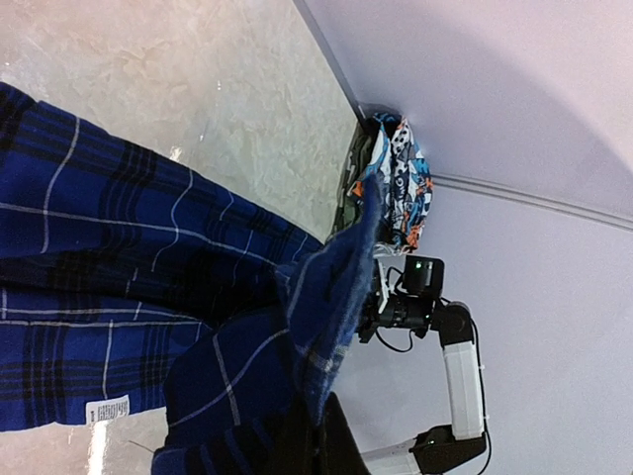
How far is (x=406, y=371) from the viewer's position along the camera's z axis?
0.776 metres

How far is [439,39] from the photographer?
0.410m

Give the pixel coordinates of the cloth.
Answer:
[248,328]

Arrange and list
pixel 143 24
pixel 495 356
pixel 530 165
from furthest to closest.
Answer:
1. pixel 495 356
2. pixel 530 165
3. pixel 143 24

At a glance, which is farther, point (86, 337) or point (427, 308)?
point (427, 308)

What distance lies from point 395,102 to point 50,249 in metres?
0.614

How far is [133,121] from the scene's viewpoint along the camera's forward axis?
24.0 centimetres

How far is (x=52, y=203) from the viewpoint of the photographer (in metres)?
0.177

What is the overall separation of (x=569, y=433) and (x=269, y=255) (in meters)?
0.855

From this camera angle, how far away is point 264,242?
43.2 centimetres

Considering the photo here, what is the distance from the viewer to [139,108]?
0.242m

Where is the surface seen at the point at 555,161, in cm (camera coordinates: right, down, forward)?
(51.2, -15.0, 57.7)

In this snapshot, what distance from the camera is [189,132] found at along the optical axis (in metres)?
0.298

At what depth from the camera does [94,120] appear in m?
0.208

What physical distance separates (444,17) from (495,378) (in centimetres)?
77.4

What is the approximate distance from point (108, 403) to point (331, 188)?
48.5 cm

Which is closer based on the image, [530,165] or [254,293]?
[254,293]

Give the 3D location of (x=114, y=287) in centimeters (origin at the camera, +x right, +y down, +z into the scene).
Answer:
(-17.0, 4.6, 25.0)
